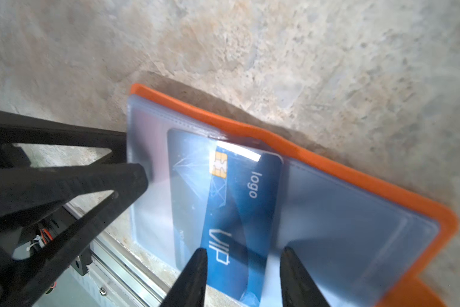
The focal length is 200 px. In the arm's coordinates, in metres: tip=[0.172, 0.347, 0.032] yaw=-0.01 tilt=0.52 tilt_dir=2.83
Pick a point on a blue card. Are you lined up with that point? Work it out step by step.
Blue card: pixel (225, 176)
Going straight down, the gripper lands at: (242, 253)
Error right in the picture ≈ -0.008 m
Error up in the picture ≈ 0.038 m
Picture right, in the arm's axes = (cos(yaw), sin(yaw)) = (cos(-0.01), sin(-0.01)) = (1.000, -0.010)
Picture up, in the arm's axes = (-sin(yaw), cos(yaw)) = (0.010, 1.000)
Move = error right × picture right + error up × picture up = -0.008 × (1.000, -0.010) + 0.038 × (0.010, 1.000) = (-0.008, 0.038) m
Target = tip + move = (0.172, 0.347) + (-0.008, 0.038) = (0.164, 0.385) m
Distance to move = √((-0.008)² + 0.038²) = 0.039 m
Lined up (within 0.02 m)? 0.039 ≥ 0.02, so no
